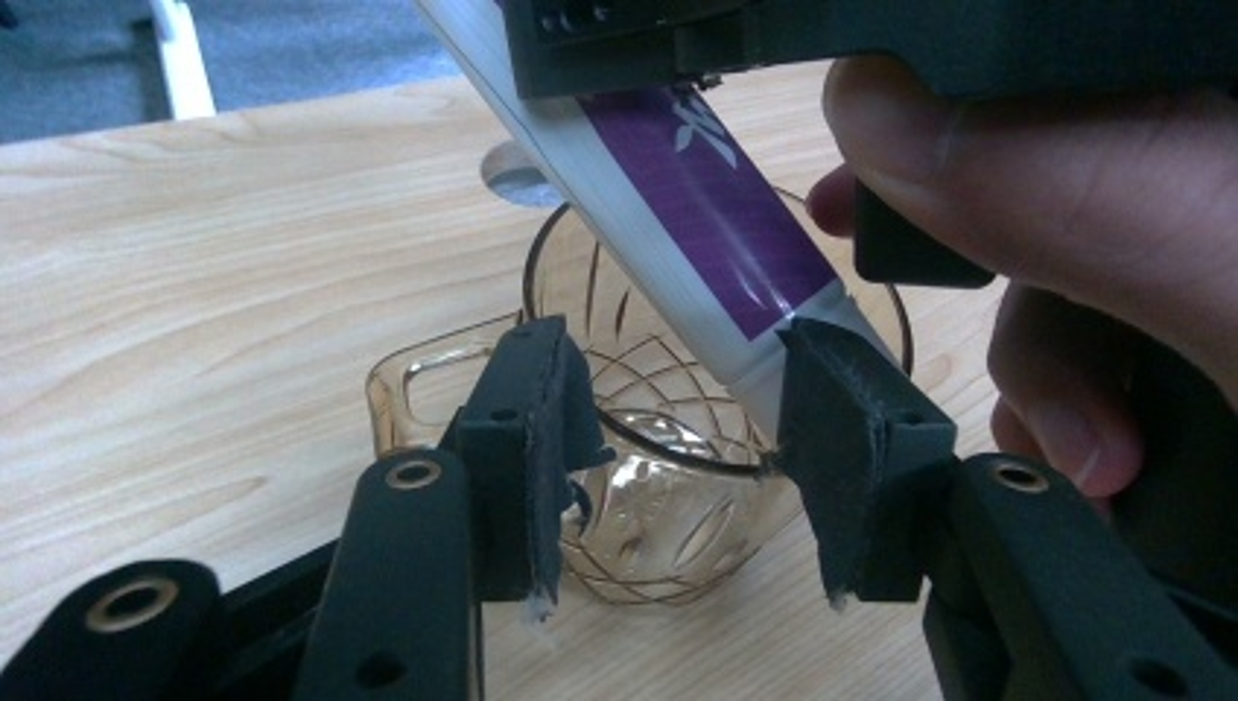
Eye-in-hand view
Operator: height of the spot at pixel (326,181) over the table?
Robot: 0.0 in
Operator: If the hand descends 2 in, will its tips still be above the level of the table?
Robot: yep
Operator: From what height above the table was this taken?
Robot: 7.5 in
